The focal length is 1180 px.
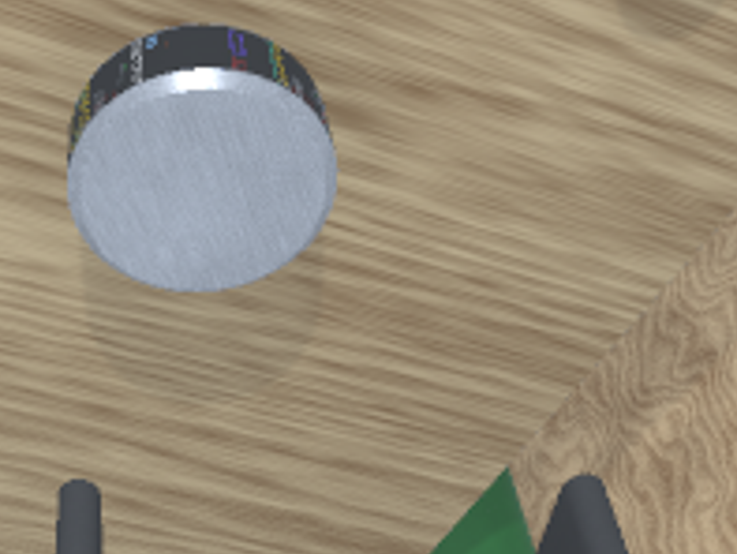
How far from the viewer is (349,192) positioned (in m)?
0.421

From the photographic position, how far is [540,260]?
456 mm

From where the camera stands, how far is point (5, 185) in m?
0.393

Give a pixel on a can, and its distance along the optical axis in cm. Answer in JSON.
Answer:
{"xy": [200, 159], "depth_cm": 35.9}

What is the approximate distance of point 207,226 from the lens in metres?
0.376
